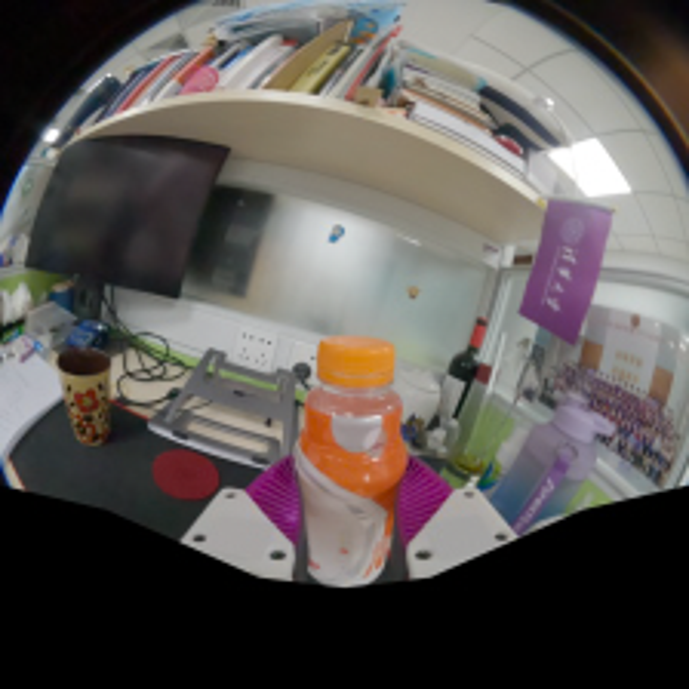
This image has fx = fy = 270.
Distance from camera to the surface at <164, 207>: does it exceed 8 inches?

Yes.

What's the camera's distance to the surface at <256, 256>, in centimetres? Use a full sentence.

The camera sees the surface at <256, 256> at a depth of 50.5 centimetres.

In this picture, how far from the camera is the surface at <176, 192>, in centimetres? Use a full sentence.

In camera coordinates, the surface at <176, 192> has a depth of 36.9 centimetres.

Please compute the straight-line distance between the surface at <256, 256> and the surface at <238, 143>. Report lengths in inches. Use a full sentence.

The actual distance between the surface at <256, 256> and the surface at <238, 143> is close to 9.6 inches.

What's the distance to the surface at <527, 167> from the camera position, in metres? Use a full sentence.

The distance from the camera to the surface at <527, 167> is 0.306 metres.

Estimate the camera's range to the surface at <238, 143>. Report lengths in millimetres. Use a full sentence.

The estimated depth of the surface at <238, 143> from the camera is 360 millimetres.

